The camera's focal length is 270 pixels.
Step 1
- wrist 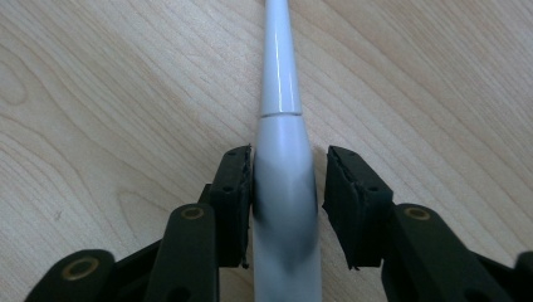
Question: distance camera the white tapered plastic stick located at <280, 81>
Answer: 8.6 cm.

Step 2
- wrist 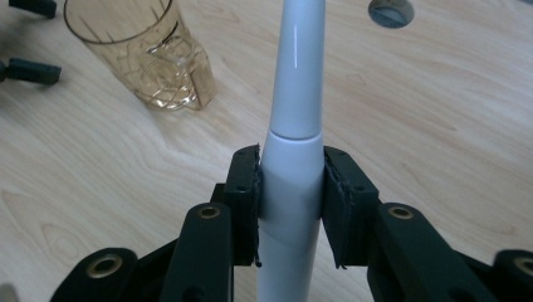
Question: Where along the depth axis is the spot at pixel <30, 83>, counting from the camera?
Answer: 29.3 cm.

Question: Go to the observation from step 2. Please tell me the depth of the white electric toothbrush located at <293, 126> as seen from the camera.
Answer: 8.0 cm.

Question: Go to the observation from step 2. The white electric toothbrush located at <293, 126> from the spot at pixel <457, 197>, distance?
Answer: 22.1 cm.

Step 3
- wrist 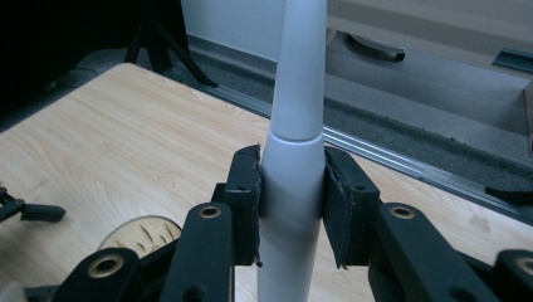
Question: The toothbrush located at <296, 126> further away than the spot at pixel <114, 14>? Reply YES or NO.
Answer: NO.

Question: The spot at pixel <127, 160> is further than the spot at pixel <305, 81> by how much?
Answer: 33.3 cm.

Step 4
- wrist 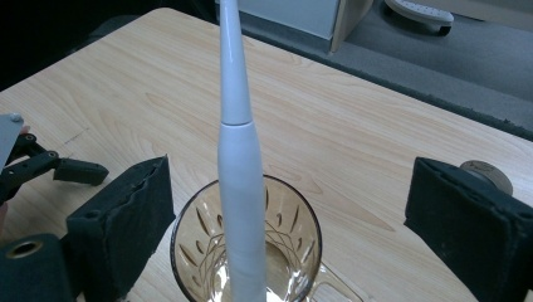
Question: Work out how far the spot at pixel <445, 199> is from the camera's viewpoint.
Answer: 7.5 cm.

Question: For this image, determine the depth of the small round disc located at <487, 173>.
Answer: 28.4 cm.

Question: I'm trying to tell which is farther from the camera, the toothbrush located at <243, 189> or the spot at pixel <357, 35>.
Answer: The spot at pixel <357, 35>.

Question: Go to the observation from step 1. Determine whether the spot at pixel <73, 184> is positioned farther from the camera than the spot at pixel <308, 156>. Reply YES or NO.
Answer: YES.

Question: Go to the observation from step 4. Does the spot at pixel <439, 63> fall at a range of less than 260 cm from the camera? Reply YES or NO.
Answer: YES.

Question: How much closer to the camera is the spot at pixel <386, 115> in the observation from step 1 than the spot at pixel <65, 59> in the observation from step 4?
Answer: 27.7 cm.

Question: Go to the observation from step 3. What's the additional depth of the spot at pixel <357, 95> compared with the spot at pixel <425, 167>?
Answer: 30.4 cm.

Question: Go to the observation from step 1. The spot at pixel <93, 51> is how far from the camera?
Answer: 11.2 cm.

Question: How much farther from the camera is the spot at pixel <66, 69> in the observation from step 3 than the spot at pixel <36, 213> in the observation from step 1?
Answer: 130.4 cm.

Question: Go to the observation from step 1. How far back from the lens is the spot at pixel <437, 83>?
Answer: 11.7 cm.

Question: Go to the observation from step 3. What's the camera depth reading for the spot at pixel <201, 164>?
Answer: 40.8 cm.

